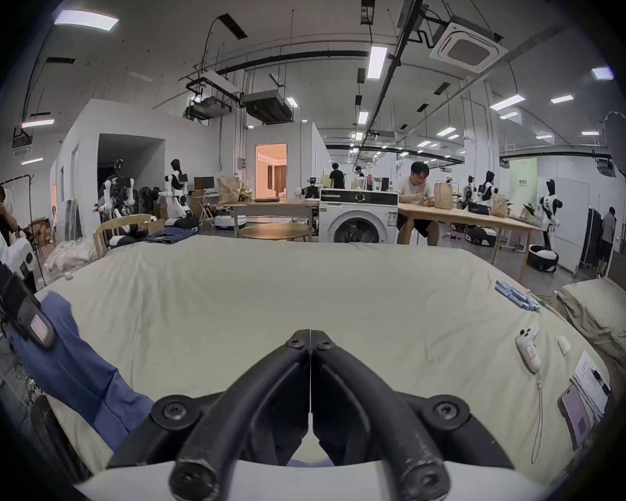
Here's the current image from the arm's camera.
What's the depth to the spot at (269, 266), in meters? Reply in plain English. In this image, the depth of the spot at (269, 266) is roughly 0.700 m.
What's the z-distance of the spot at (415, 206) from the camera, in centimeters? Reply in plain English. The range from the camera to the spot at (415, 206) is 150.2 cm.
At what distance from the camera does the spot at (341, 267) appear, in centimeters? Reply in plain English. Relative to the camera, the spot at (341, 267) sits at a depth of 69.9 cm.
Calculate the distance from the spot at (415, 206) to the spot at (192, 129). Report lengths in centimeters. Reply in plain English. The vector from the spot at (415, 206) to the spot at (192, 129) has a length of 606.0 cm.
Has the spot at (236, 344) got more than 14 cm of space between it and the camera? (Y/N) Y.
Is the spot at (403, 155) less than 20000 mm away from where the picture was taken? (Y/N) Y.
